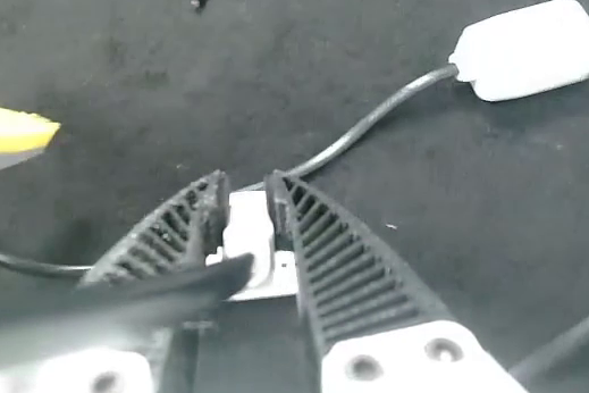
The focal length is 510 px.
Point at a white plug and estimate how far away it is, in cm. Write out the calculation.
Pixel: (538, 48)
Endpoints: (518, 10), (540, 91)
Apparent size = √((540 − 518)² + (91 − 10)²) = 84 px
Real size ≈ 3.3 cm
Depth = focal length × real size ÷ apparent size = 510 × 3.3 ÷ 84 = 20.0 cm
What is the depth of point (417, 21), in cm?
23.1
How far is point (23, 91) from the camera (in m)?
0.225
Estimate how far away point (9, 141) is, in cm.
15.8
